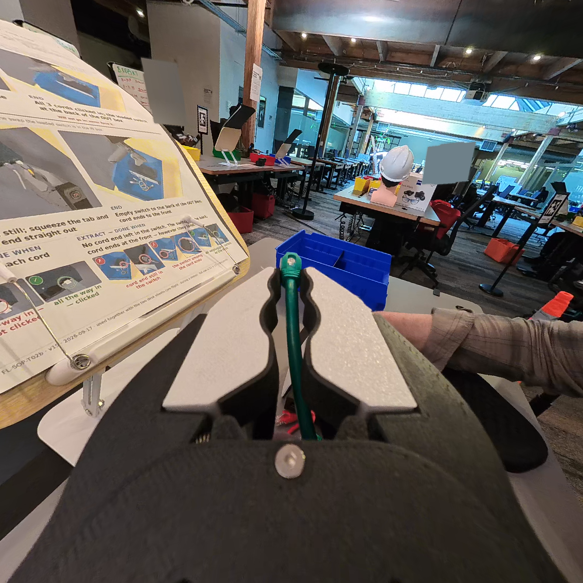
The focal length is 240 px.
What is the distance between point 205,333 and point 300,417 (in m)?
0.055

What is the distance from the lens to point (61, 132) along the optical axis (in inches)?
9.31

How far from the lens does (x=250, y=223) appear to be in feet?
9.616

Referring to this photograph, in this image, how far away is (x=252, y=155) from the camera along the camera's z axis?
3.074 metres

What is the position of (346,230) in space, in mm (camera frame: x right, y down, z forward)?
(806, -890, 3559)

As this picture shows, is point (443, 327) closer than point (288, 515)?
No

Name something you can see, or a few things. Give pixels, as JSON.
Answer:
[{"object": "blue bin", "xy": [340, 268]}, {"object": "green cord", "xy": [293, 331]}, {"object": "wooden stand", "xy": [244, 266]}]

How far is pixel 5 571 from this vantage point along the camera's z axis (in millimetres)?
201

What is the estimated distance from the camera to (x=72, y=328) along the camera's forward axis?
0.622ft

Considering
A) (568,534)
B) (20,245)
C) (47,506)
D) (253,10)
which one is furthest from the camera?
(253,10)

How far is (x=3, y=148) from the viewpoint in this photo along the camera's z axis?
0.651ft

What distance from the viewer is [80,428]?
29.4 centimetres

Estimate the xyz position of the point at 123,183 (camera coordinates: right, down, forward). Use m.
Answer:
(-0.184, -0.119, 0.268)

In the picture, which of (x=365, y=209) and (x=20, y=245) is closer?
(x=20, y=245)

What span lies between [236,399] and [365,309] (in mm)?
58

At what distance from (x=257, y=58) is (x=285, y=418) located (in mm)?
5001

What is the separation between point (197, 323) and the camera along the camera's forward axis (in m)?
0.089

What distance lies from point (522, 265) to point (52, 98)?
526.8cm
